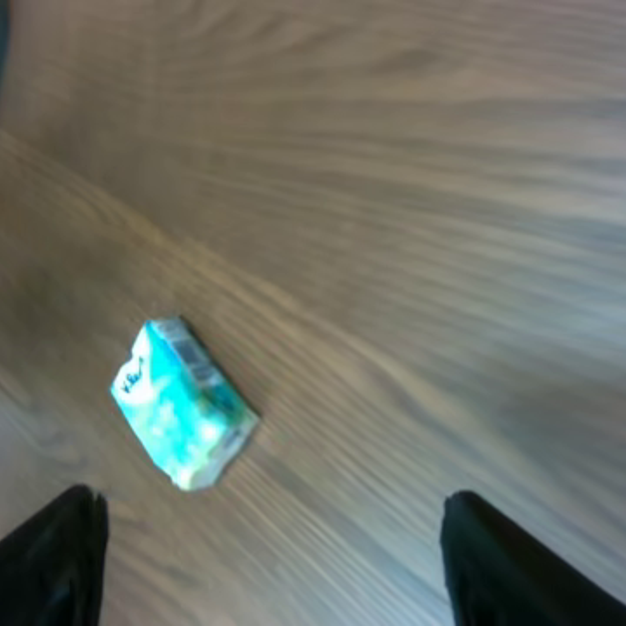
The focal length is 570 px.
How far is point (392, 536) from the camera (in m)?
0.233
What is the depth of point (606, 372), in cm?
18.7
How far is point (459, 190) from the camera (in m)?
0.217
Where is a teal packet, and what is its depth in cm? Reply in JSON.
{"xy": [190, 416], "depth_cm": 26.2}
